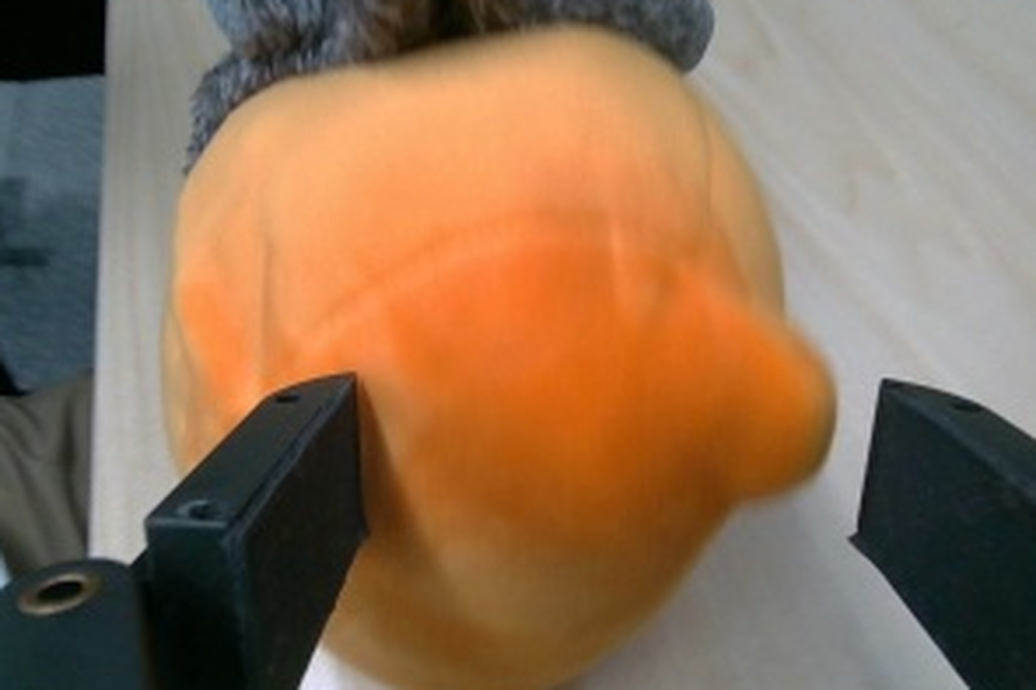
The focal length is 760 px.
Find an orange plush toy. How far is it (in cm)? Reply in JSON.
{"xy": [474, 229], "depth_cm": 11.0}
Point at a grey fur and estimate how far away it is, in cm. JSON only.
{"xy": [313, 8], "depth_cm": 14.0}
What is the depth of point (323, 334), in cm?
10.5
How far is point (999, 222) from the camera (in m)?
0.237
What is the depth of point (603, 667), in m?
0.168
